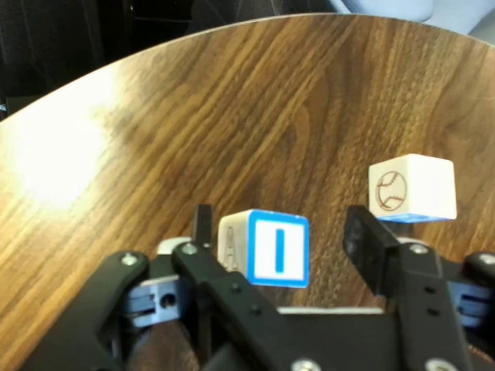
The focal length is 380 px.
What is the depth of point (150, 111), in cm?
17.8
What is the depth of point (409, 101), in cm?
23.7
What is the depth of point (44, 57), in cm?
117.5
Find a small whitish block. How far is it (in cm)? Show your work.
Pixel: (266, 249)
Edges: (261, 285), (266, 211)
Size in the image = sqrt((266 - 261)**2 + (285 - 211)**2) = 74 px
Physical size ~ 3.0 cm
Distance from the camera = focal length * physical size / size in the image = 380 * 3.0 / 74 = 15.4 cm
